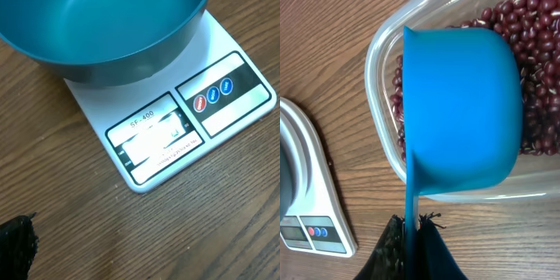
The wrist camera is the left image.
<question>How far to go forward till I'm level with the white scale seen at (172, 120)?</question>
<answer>about 0.14 metres</answer>
